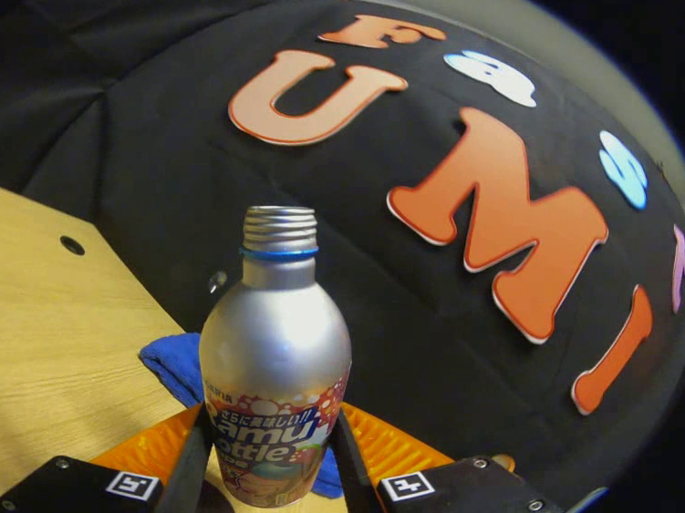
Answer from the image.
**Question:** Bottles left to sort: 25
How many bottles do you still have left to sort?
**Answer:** 25 bottles

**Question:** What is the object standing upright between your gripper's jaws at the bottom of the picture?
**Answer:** It is a silver metal bottle with a colourful printed label.

**Question:** I want to know how far point column 294, row 117 is from the cloth @ column 175, row 363. A rough figure will do. Don't use digits.
**Answer:** Forty-seven centimetres.

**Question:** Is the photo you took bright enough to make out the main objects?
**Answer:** Yes, bright enough

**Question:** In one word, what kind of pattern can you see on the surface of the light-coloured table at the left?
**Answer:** Woodgrain

**Question:** How far off is the cloth @ column 175, row 363 from whoever took this picture? A rough figure will do. Don't use digits.
**Answer:** Twenty-six centimetres.

